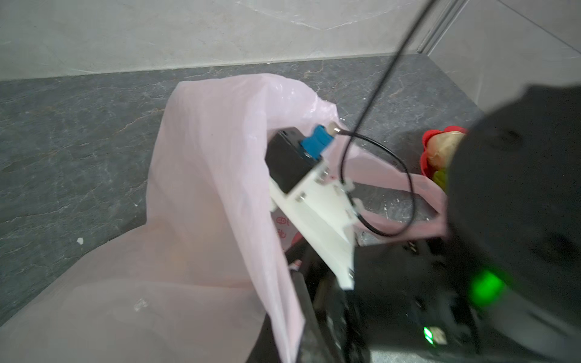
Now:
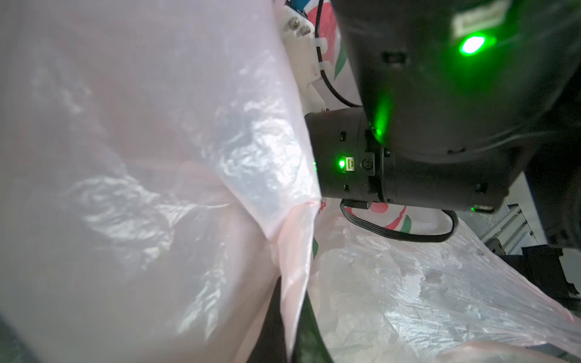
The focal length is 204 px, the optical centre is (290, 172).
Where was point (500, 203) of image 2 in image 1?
moved
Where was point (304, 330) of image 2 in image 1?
moved
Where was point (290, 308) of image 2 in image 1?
moved
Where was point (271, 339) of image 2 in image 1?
on the gripper
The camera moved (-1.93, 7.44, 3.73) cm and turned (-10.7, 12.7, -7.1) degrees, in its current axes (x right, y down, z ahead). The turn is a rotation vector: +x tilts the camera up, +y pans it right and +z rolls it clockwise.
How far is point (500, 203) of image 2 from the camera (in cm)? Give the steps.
In image 1: it moved, so can't triangulate
Estimated depth ~ 8.7 cm
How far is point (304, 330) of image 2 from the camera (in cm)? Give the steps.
In image 1: it moved, so can't triangulate
Estimated depth ~ 6.5 cm
